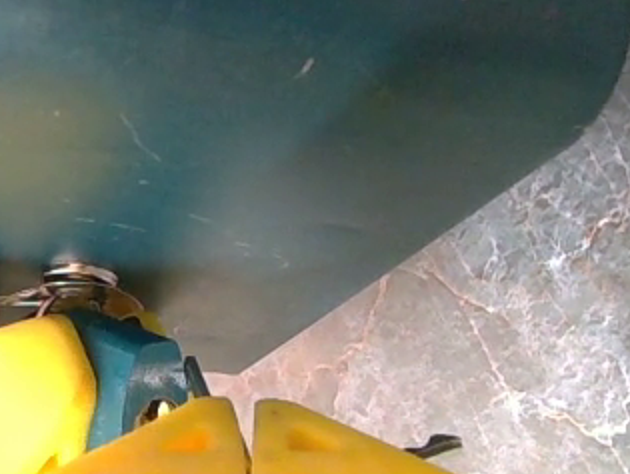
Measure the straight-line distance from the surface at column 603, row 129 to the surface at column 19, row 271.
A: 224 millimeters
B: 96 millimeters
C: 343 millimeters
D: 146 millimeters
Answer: B
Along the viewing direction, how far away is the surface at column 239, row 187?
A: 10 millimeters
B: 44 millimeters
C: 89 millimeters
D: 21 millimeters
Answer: C
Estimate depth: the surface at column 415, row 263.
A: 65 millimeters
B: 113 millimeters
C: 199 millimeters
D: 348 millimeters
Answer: C
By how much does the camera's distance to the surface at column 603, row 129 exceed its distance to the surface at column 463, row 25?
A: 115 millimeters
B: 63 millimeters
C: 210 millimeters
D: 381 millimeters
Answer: B
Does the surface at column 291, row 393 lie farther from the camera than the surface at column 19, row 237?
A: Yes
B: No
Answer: A
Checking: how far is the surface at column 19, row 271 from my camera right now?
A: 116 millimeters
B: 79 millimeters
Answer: A
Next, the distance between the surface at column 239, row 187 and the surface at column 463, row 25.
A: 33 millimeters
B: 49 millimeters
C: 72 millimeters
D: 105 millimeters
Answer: A
